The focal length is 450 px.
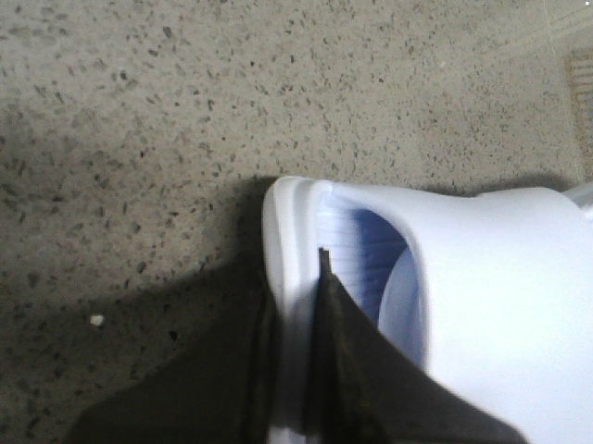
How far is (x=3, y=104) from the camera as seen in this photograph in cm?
10.5

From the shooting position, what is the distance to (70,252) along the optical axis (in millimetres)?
109

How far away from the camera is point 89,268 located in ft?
0.36

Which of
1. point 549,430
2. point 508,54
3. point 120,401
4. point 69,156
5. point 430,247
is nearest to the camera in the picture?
point 120,401

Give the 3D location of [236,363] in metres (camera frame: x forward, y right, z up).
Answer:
(0.074, -0.010, -0.026)

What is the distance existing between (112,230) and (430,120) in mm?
157

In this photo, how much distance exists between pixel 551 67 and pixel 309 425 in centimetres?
32.7

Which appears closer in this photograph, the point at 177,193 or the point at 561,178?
the point at 177,193

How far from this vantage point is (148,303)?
118 millimetres

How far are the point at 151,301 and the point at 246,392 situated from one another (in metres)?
0.06

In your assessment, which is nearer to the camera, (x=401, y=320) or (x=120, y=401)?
(x=120, y=401)

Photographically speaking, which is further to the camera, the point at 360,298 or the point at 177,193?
the point at 360,298

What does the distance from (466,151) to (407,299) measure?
103 millimetres

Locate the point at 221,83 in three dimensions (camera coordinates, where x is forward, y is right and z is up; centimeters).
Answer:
(14.4, -2.4, 3.7)

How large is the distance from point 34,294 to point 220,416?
2.62 inches

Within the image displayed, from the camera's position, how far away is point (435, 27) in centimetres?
23.6

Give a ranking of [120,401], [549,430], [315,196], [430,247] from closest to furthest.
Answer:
[120,401]
[315,196]
[430,247]
[549,430]

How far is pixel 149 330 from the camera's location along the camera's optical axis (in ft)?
0.38

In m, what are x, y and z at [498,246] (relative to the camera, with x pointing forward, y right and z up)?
(0.185, 0.081, -0.018)

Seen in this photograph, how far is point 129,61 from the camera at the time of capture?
0.13 metres

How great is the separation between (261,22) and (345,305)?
10.7 centimetres

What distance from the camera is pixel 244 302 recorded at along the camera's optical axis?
0.343 feet

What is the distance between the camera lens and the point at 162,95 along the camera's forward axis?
131 mm
